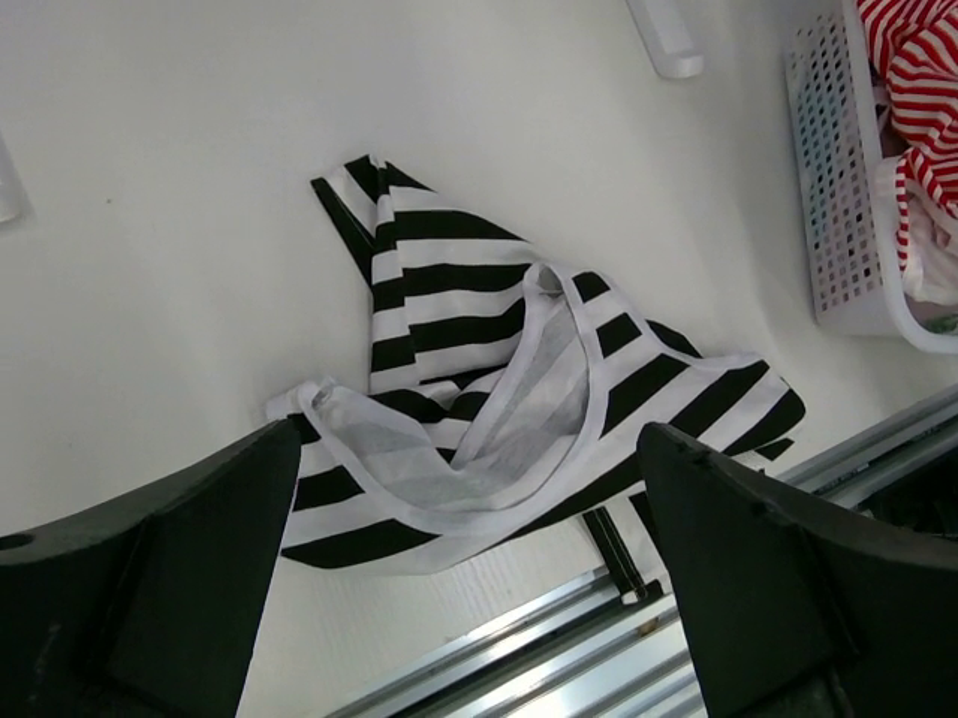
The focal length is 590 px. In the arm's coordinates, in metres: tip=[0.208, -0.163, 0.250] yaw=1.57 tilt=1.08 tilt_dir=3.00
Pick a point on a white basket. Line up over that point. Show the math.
White basket: at (846, 175)
Where the gripper would land: (389, 462)
Offset right in the picture ≈ 0.329 m
Offset up in the picture ≈ 0.216 m
Picture right, in the arm's axes = (cos(yaw), sin(yaw)) = (cos(1.57), sin(1.57)) = (0.001, 1.000)
Picture up, in the arm's axes = (-sin(yaw), cos(yaw)) = (-1.000, 0.001)
Move = offset right × picture right + offset up × picture up = 0.329 × (0.001, 1.000) + 0.216 × (-1.000, 0.001) = (-0.216, 0.329) m
New position = tip + move = (0.208, -0.163) + (-0.216, 0.329) = (-0.008, 0.166) m
Distance to move = √((-0.216)² + 0.329²) = 0.394 m
Lined up already (within 0.02 m)? 0.394 ≥ 0.02, so no
